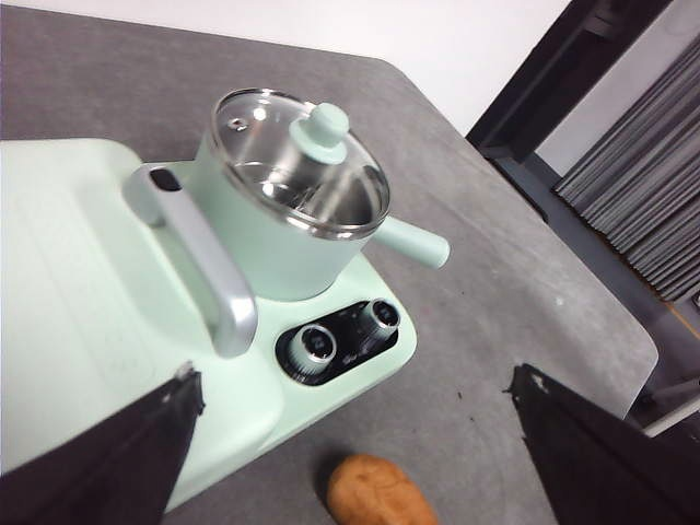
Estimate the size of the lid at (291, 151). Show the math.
Physical span ~ 15.5 cm
Endpoints: (219, 103), (386, 214)
Span in pixels = sqrt((386 - 219)**2 + (214 - 103)**2) = 201 px
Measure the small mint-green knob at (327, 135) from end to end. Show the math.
Physical span ~ 4.0 cm
Endpoints: (309, 117), (346, 154)
Span in pixels = sqrt((346 - 309)**2 + (154 - 117)**2) = 52 px
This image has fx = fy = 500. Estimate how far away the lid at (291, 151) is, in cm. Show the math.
Depth = focal length * physical span / span in pixels = 500 * 15.5 / 201 = 38.6 cm
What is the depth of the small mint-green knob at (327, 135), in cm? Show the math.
Depth = focal length * physical span / span in pixels = 500 * 4.0 / 52 = 38.5 cm
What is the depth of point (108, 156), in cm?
36.7
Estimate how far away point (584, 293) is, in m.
0.844
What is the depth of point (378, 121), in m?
0.865
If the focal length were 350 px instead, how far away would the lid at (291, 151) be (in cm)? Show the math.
Depth = focal length * physical span / span in pixels = 350 * 15.5 / 201 = 27.0 cm
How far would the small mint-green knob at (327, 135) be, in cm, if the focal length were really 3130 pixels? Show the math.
Depth = focal length * physical span / span in pixels = 3130 * 4.0 / 52 = 240.8 cm
